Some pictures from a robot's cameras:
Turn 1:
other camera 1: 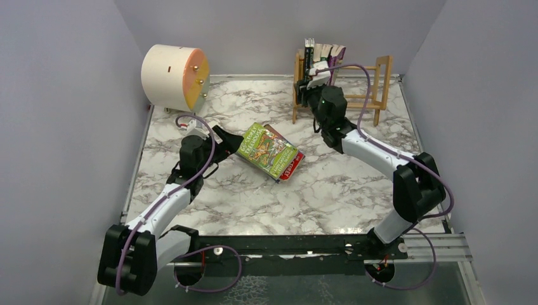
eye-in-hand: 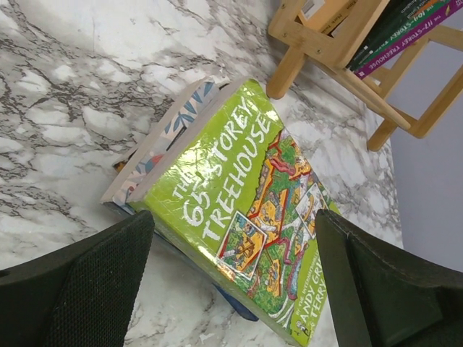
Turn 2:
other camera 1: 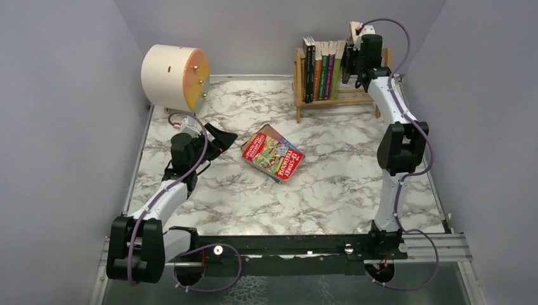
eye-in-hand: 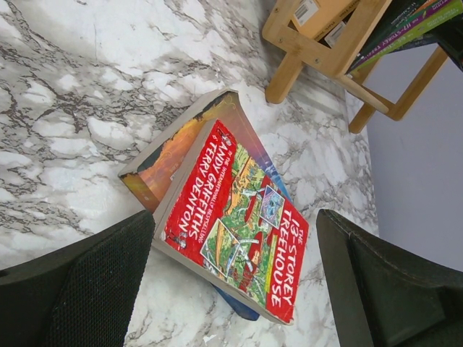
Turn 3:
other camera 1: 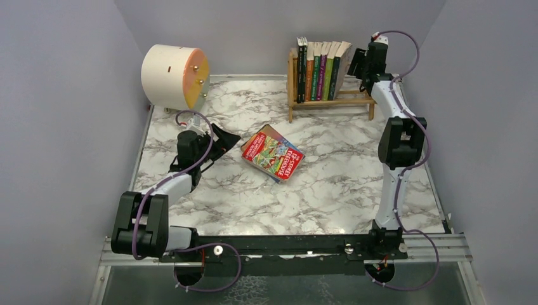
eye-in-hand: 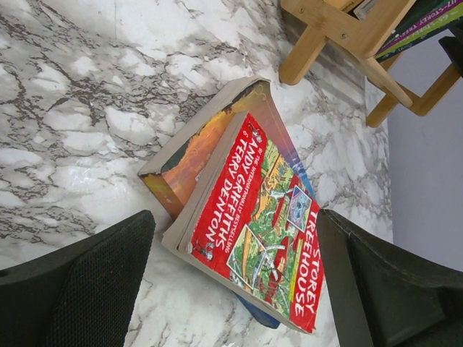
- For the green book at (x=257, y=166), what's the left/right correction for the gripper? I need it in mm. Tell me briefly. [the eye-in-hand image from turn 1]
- About 15mm to the right, I think.
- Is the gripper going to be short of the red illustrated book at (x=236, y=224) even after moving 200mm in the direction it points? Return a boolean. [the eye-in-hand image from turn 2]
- false
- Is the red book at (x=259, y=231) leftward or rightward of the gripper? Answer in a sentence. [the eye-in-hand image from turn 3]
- Pretty sure it's right.
